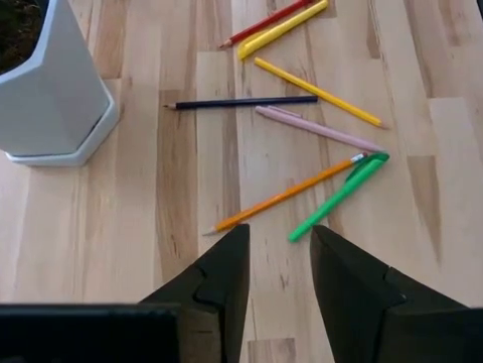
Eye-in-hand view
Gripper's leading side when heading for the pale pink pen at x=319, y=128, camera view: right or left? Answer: Right.
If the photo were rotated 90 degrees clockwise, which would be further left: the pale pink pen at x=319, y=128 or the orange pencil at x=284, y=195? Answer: The orange pencil.
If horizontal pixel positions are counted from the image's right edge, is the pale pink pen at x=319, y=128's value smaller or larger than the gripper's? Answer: Smaller.
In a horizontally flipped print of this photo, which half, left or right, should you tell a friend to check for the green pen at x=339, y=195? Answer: Left.
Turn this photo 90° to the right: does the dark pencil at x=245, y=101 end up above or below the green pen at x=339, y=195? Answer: Above.
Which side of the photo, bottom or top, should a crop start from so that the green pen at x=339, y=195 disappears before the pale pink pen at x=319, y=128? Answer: Bottom.
